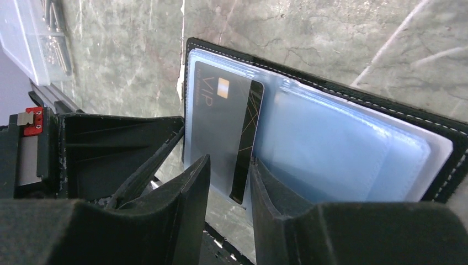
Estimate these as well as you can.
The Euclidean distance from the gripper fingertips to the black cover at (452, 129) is 107 millimetres.
